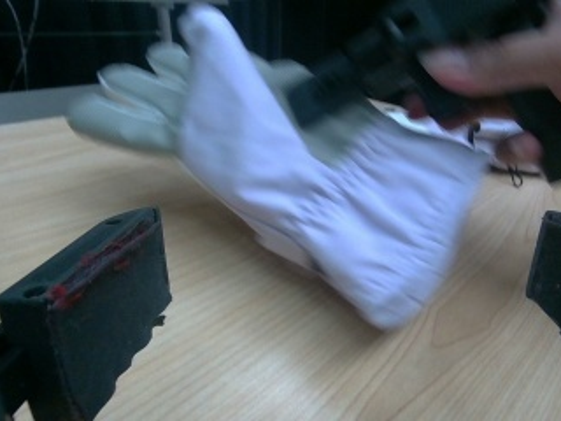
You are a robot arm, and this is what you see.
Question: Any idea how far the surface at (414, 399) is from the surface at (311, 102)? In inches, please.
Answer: 6 in

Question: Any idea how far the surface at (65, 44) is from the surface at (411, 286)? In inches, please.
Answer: 66 in

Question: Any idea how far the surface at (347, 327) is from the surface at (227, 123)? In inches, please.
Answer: 5 in

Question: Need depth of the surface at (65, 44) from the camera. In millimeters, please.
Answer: 1456 mm

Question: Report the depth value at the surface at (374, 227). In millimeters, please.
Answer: 168 mm

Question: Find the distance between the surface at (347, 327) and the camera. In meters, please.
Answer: 0.18 m

